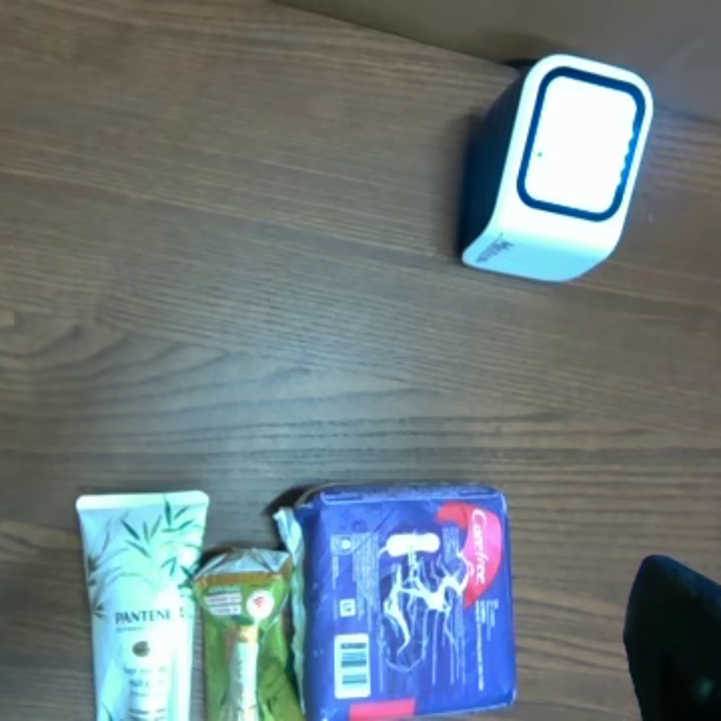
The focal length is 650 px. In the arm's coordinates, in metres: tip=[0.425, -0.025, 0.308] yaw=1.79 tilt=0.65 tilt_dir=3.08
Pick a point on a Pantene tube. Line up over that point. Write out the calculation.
Pantene tube: pixel (143, 527)
Going straight down, the gripper lands at: (164, 497)
Offset right in the picture ≈ -0.013 m
Offset up in the picture ≈ -0.018 m
Picture right, in the arm's axes = (cos(yaw), sin(yaw)) = (cos(1.79), sin(1.79)) = (-0.217, 0.976)
Picture up, in the arm's axes = (-sin(yaw), cos(yaw)) = (-0.976, -0.217)
Move = offset right · picture right + offset up · picture up = -0.013 · (-0.217, 0.976) + (-0.018) · (-0.976, -0.217) = (0.020, -0.009) m
Goal = tip + move = (0.425, -0.025) + (0.020, -0.009) = (0.445, -0.034) m
Distance to move = √(0.020² + (-0.009)²) = 0.022 m
Lined up before moving (within 0.02 m)? 0.022 ≥ 0.02, so no
